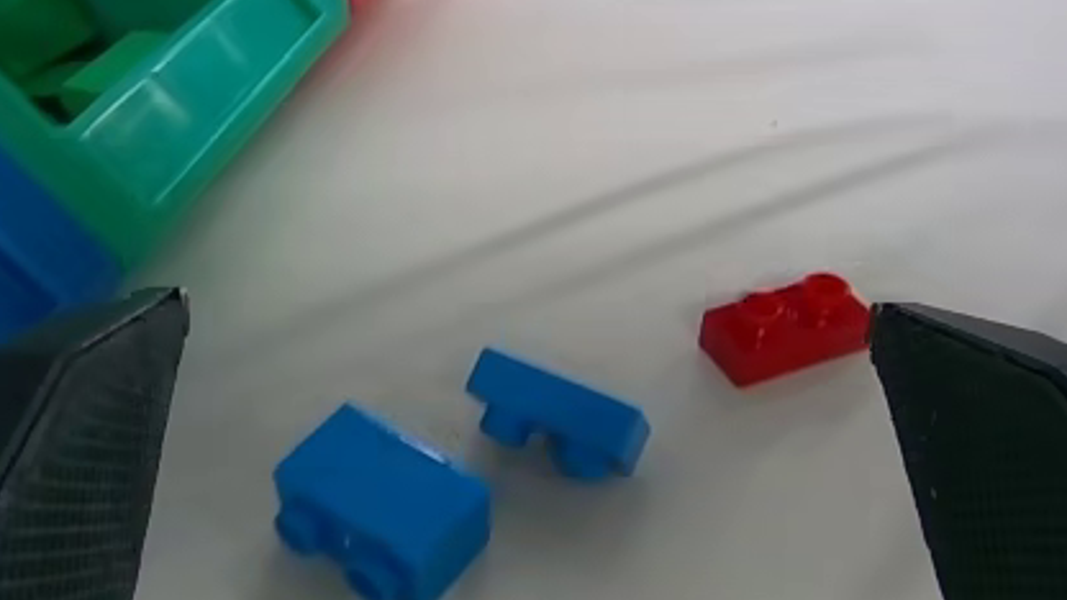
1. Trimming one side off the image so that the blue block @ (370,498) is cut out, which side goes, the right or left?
Left.
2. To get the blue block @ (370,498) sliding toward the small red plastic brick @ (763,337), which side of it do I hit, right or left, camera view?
Left.
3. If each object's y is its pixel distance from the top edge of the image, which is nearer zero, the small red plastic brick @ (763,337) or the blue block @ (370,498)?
The small red plastic brick.
